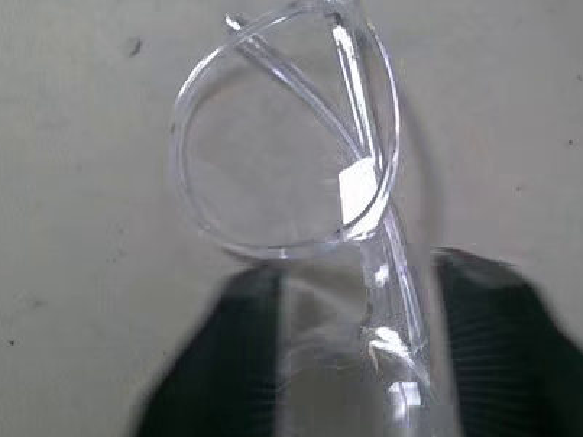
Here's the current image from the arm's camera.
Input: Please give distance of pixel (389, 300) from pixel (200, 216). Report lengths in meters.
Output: 0.041 meters
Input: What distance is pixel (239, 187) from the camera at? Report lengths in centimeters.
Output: Maybe 12.0 centimeters.
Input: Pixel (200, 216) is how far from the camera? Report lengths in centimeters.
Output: Approximately 11.7 centimeters.
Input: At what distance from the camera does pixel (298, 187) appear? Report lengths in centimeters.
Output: It's about 12.2 centimeters away.
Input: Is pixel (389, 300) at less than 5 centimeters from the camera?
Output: No
